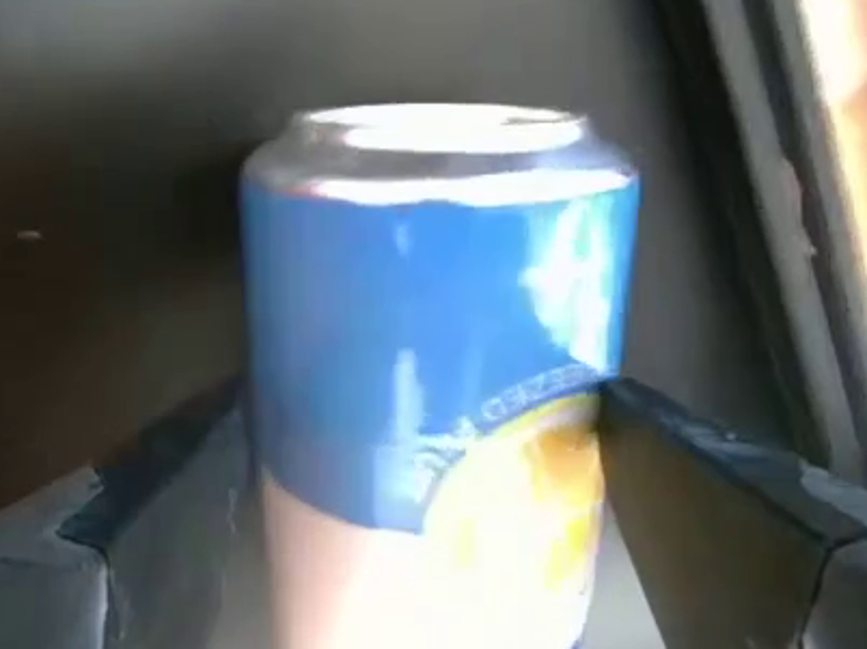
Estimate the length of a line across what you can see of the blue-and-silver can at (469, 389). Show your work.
True span ≈ 4.9 cm
Opposite edges: (251, 389), (596, 389)
Span in pixels = 596 - 251 = 345 px
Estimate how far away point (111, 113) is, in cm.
12.0
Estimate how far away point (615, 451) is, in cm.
9.6
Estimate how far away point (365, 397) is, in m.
0.089
